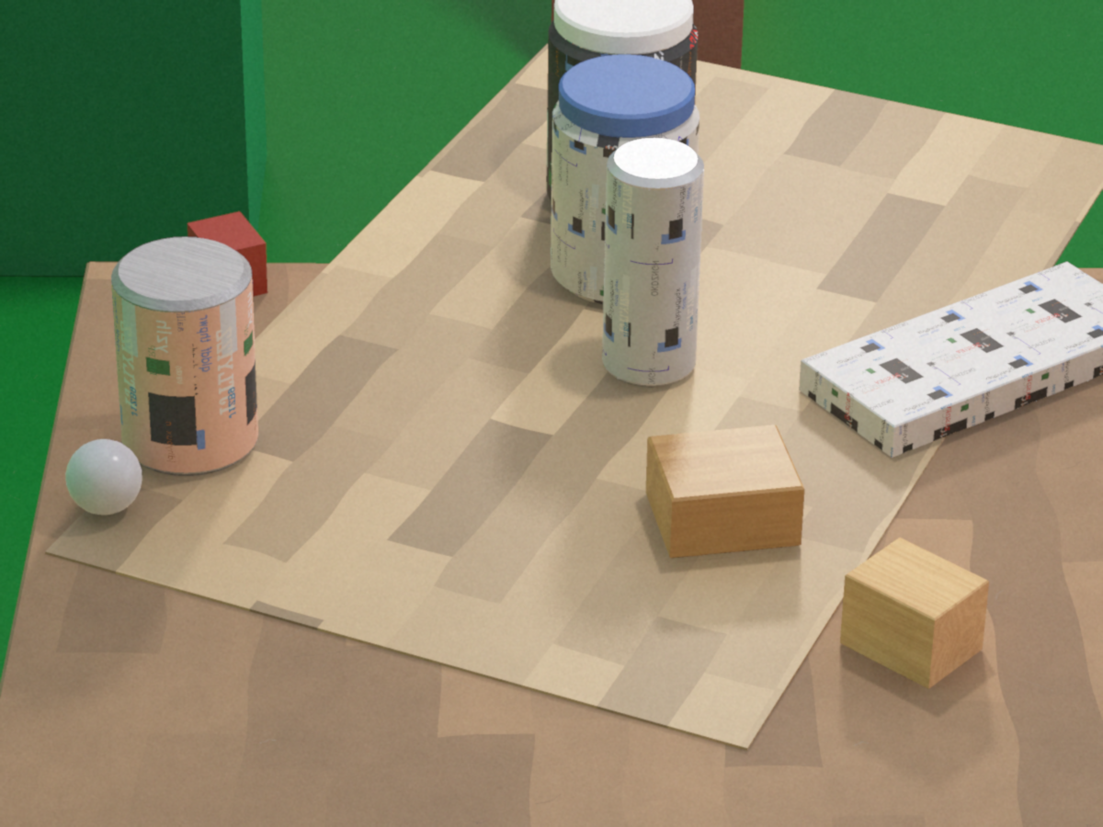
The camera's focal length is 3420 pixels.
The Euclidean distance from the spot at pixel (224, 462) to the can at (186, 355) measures 7 cm.
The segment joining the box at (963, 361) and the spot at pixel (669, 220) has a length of 19 cm.
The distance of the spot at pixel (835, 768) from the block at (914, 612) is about 9 cm.
